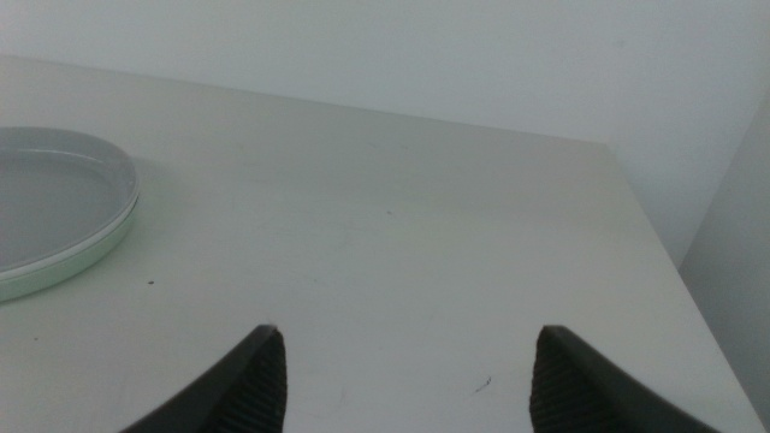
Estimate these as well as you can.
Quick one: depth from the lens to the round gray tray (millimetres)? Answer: The round gray tray sits about 407 mm away.
